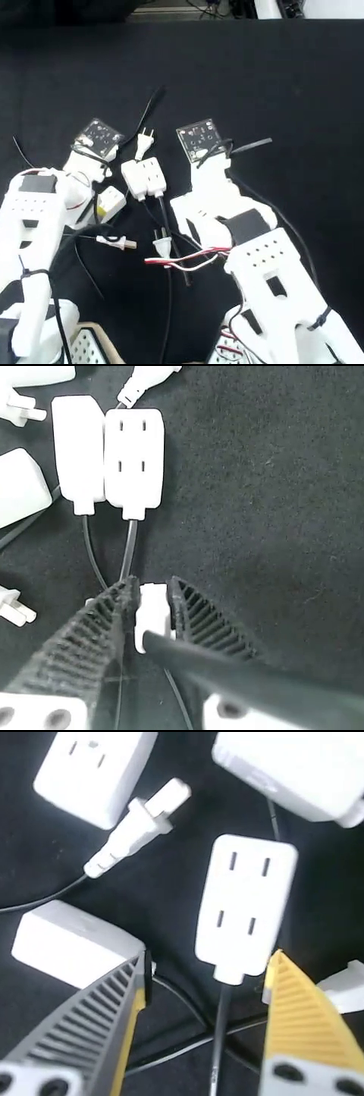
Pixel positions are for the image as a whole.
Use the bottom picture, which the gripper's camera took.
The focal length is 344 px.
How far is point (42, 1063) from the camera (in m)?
0.077
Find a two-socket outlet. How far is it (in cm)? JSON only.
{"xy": [246, 906], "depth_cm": 12.6}
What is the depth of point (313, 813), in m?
0.121
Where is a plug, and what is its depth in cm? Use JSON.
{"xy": [137, 826], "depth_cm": 13.2}
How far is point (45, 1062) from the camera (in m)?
0.078
